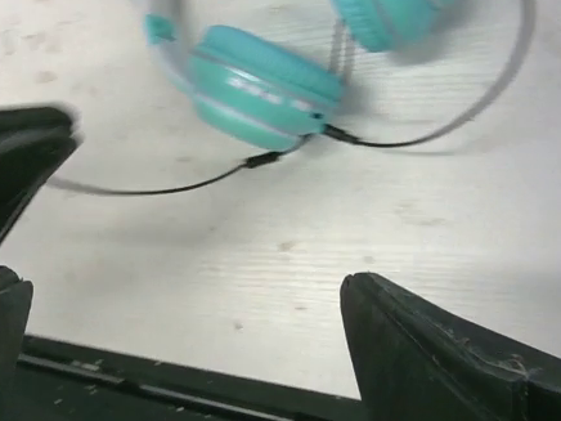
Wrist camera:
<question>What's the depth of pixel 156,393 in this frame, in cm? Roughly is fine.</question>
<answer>43 cm</answer>
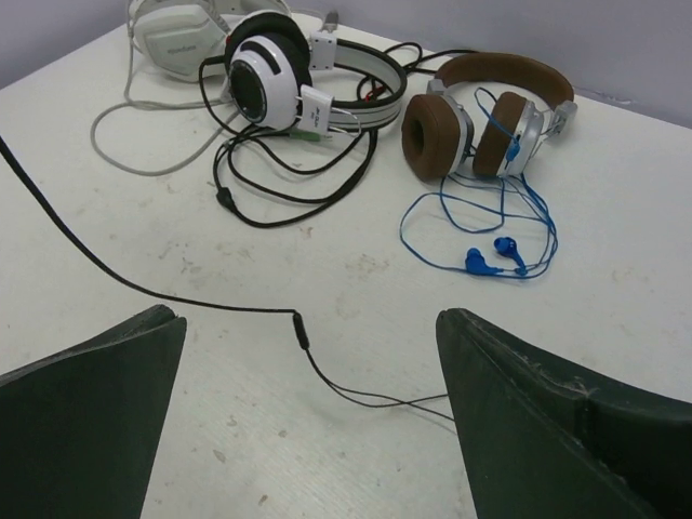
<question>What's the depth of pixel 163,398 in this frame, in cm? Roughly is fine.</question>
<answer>13 cm</answer>
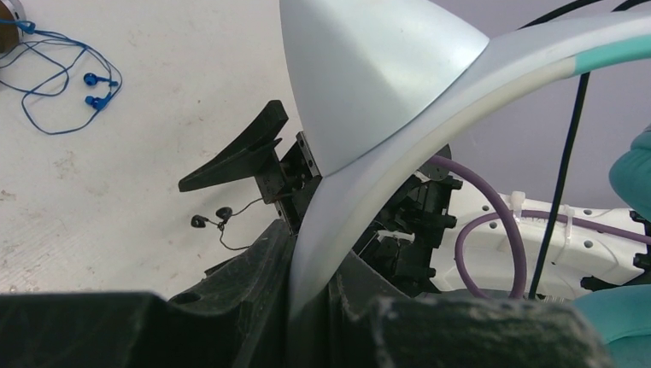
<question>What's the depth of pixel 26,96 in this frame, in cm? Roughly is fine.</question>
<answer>45 cm</answer>
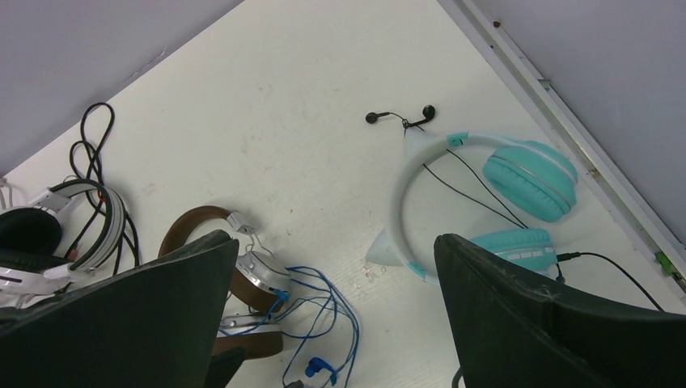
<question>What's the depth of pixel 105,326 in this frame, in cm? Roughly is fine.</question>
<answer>7 cm</answer>
